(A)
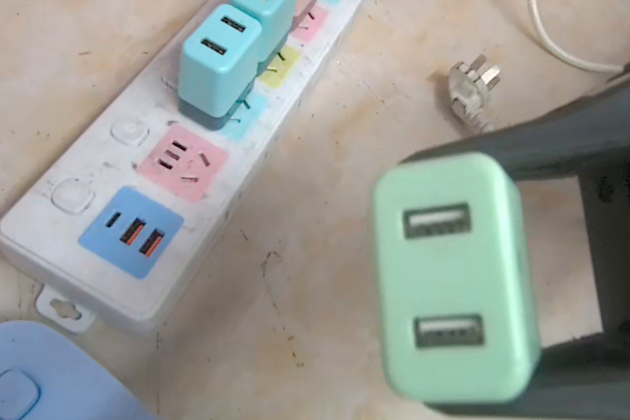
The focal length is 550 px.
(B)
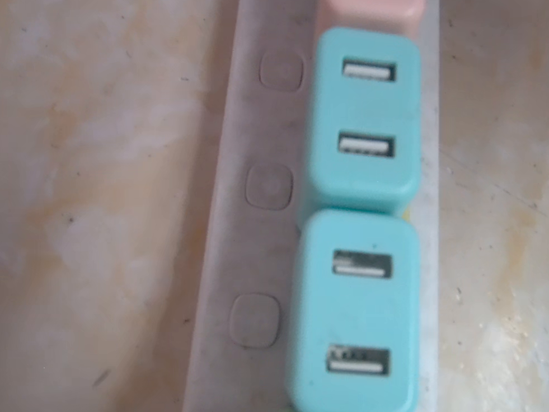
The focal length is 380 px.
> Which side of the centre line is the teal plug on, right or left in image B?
Right
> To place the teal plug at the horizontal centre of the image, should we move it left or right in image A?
Left
